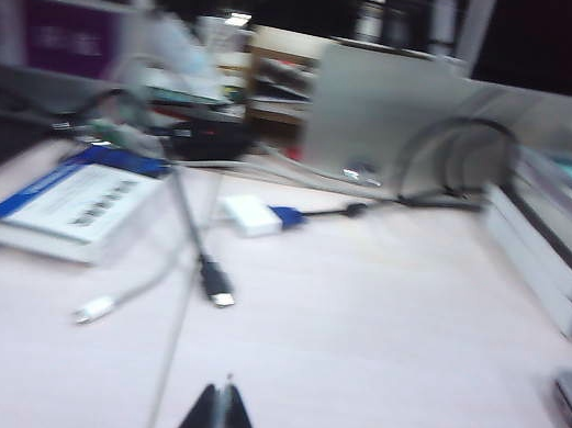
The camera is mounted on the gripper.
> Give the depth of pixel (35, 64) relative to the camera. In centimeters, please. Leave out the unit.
58.0
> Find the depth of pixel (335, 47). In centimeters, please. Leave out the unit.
57.8
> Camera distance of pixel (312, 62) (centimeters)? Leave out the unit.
65.0
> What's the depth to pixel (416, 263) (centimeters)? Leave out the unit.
49.6
